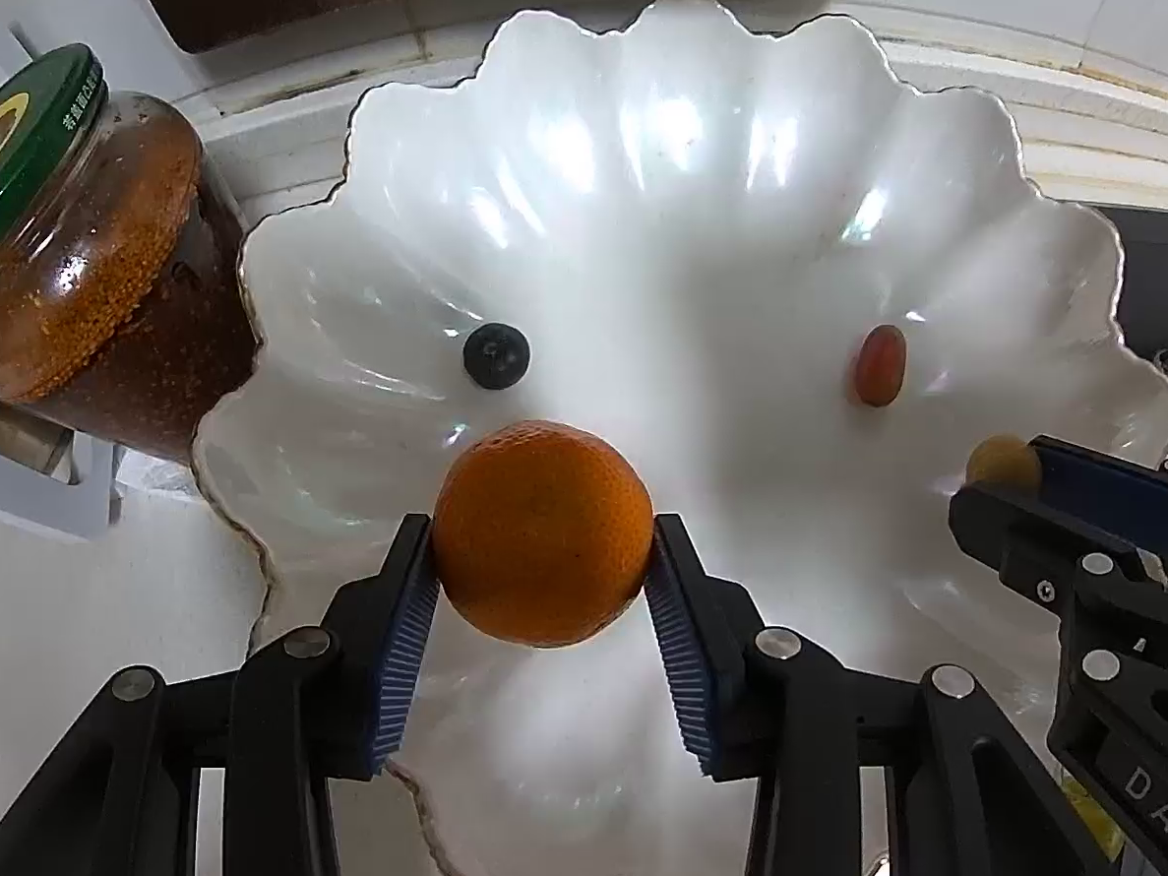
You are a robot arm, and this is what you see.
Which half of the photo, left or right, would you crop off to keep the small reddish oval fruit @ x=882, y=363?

left

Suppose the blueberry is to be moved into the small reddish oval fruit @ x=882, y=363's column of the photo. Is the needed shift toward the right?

yes

